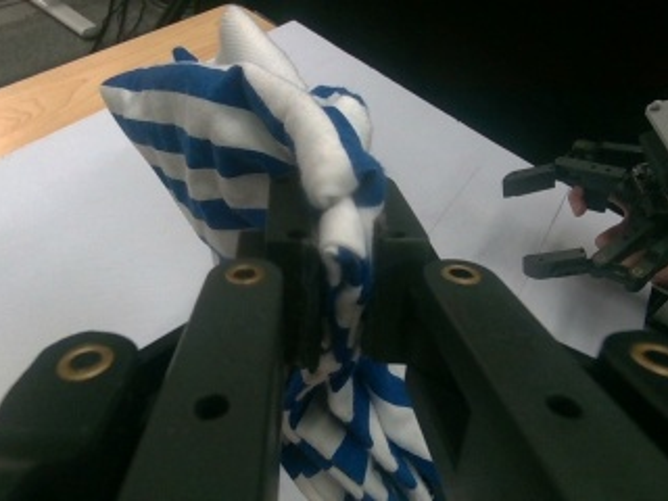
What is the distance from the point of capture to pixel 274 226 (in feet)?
0.289

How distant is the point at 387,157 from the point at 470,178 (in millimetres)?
92

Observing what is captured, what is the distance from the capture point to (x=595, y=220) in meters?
0.503

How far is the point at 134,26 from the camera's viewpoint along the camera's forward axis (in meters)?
1.712

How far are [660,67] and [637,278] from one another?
0.341 m

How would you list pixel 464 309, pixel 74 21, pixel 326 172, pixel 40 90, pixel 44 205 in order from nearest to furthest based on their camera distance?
pixel 464 309 → pixel 326 172 → pixel 44 205 → pixel 40 90 → pixel 74 21

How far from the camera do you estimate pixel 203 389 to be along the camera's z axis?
2.12 inches

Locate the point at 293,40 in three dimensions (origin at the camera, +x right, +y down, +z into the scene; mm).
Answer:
(-51, -257, 551)

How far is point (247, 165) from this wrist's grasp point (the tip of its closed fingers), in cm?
2.5

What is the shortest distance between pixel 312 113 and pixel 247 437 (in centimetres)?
7.3

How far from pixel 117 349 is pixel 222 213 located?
7.3 cm

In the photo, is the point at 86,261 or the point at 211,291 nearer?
the point at 211,291

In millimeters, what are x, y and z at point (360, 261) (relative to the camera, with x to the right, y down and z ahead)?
(5, 2, 84)

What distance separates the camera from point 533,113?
2.022ft

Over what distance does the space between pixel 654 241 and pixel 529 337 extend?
1.063 ft

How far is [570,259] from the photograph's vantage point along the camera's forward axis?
0.333 meters

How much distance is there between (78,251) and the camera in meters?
0.306

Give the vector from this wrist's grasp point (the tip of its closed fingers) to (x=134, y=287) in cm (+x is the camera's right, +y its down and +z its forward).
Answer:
(-13.4, 3.0, 19.6)

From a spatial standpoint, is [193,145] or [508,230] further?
[508,230]

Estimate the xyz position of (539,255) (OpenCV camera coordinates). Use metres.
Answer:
(0.148, 0.004, 0.341)

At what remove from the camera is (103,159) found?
1.179ft

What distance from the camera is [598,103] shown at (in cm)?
57.5

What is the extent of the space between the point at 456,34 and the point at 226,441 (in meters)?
0.656

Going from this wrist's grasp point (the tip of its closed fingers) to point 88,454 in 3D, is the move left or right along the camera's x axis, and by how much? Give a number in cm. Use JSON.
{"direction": "left", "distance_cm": 2.3}

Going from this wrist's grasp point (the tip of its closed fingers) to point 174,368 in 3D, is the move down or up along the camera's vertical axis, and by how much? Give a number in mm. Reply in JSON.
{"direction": "down", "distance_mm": 20}

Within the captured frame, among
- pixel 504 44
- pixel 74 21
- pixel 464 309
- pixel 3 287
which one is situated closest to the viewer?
pixel 464 309

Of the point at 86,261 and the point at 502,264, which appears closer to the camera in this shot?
the point at 86,261
